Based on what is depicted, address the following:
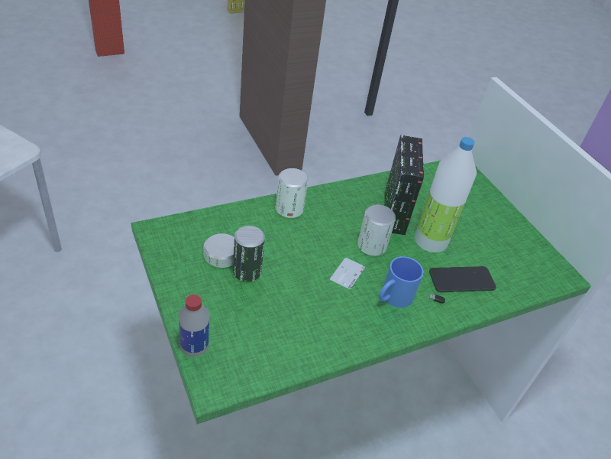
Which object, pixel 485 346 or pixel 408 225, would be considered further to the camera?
pixel 485 346

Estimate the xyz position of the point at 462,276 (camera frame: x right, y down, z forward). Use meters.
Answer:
(0.379, 0.113, 1.438)

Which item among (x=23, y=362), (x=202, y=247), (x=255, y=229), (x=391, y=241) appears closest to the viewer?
(x=255, y=229)

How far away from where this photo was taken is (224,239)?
1.40 meters

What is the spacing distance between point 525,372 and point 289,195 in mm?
914

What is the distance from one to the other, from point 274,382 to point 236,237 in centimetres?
31.6

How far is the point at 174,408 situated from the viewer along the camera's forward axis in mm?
1836

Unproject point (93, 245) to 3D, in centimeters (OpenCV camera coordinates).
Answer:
(-80.9, 6.3, 227.2)

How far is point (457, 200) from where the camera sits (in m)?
1.38

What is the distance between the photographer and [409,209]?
4.821 feet

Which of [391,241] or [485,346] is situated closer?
[391,241]

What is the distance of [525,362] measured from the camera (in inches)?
69.57

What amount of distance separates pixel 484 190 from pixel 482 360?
0.60m

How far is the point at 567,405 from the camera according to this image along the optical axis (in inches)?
78.97

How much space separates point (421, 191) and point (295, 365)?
68.6 centimetres

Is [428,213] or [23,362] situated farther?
[23,362]

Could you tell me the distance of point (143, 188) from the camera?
8.325 feet

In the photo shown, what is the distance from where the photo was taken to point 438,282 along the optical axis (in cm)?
141.4

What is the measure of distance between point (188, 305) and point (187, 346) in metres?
0.11

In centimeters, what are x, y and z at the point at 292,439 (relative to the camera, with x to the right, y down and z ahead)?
(-3.8, 63.6, 180.8)

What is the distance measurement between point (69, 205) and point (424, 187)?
1.49m

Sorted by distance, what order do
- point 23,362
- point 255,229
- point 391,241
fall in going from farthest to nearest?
point 23,362, point 391,241, point 255,229

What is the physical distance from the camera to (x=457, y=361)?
2.08 m
